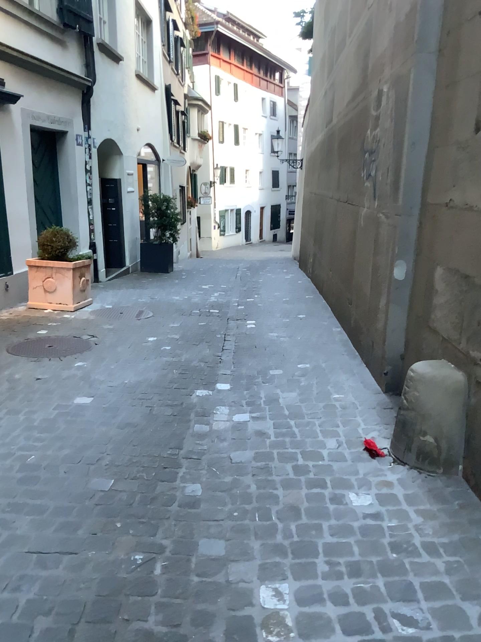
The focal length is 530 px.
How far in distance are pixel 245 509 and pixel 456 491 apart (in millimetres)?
923

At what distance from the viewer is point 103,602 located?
1649 millimetres

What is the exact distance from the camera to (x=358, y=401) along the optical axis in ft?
10.9

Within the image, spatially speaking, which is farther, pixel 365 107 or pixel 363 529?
pixel 365 107

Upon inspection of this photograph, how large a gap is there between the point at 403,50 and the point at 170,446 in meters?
2.64

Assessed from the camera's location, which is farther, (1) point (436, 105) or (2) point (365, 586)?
(1) point (436, 105)

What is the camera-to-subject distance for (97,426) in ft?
9.57

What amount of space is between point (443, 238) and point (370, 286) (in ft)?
4.09

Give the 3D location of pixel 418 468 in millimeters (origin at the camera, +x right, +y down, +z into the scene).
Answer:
(834, 722, 2479)

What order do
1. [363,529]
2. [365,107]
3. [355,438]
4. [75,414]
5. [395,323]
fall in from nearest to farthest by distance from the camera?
[363,529]
[355,438]
[75,414]
[395,323]
[365,107]

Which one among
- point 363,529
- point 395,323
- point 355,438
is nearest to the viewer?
point 363,529

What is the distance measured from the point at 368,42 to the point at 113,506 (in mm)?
3981

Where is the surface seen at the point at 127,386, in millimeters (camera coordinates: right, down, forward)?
(-750, 485, 3572)

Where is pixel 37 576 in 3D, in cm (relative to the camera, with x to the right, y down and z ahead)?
(-66, 86, 175)

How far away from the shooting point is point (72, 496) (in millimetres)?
2217

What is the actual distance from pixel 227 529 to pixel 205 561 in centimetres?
21

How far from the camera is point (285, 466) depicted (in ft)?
8.31

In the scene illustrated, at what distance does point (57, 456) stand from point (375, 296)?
2.40 metres

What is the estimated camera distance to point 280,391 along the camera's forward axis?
355 centimetres

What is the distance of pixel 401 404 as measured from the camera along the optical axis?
2.64m

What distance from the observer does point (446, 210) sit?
109 inches

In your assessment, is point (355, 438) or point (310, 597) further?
point (355, 438)

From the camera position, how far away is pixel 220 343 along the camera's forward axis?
476 centimetres
